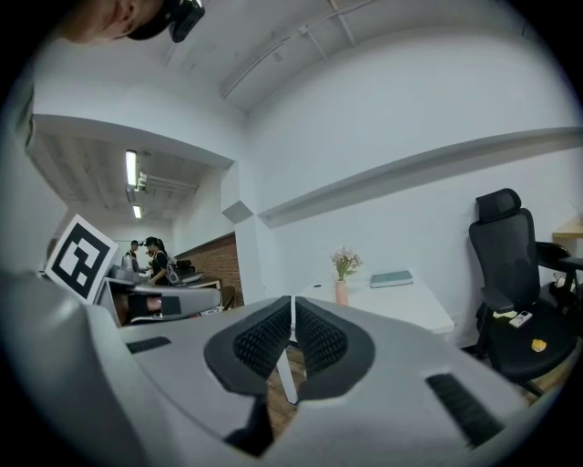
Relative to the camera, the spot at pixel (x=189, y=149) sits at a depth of 1.097 m.
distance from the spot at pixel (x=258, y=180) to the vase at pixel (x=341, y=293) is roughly 1.332 m
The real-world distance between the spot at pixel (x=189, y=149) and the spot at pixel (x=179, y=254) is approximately 4.326 m.
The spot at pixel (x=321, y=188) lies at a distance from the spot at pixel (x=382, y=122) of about 0.666 m.
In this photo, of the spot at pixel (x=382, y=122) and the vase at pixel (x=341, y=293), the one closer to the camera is the vase at pixel (x=341, y=293).
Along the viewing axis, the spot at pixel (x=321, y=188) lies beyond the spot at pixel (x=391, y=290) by 0.395 m.
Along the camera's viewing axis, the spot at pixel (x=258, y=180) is 1.430 m out.
